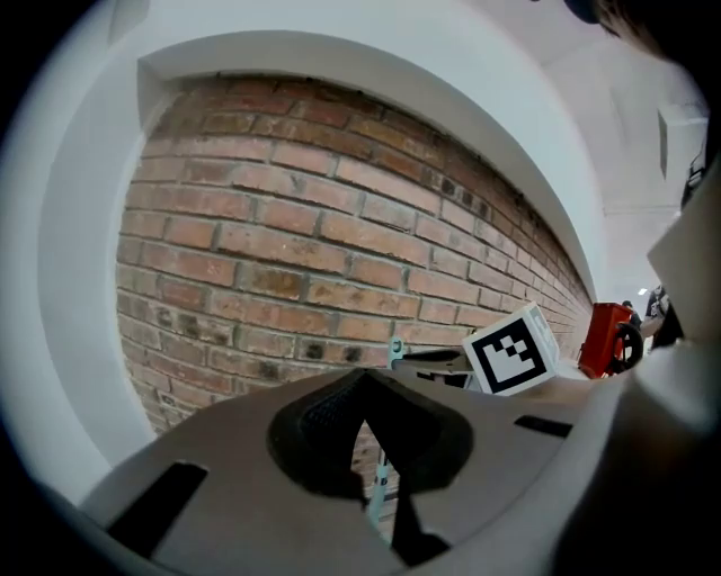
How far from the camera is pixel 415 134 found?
301mm

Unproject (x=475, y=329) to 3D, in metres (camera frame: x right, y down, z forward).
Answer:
(0.325, 0.121, 0.424)

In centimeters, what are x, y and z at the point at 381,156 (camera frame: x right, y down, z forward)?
(3.9, -26.2, 29.2)

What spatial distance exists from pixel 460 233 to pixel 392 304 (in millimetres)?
241

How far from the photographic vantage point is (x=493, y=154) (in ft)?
0.918

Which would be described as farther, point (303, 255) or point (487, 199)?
point (487, 199)

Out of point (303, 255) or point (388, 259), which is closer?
point (303, 255)

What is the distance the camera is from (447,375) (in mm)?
161

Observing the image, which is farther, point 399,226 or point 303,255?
point 399,226

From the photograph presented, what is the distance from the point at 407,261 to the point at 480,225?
0.823 feet

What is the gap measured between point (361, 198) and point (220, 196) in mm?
257

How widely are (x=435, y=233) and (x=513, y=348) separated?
0.293m

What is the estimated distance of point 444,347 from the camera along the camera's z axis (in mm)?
397

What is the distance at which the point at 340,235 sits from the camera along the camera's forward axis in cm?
29.5

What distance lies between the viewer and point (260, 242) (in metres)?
0.261

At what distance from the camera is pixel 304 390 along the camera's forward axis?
0.222ft

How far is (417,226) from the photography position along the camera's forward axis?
333 mm

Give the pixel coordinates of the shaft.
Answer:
(380, 487)
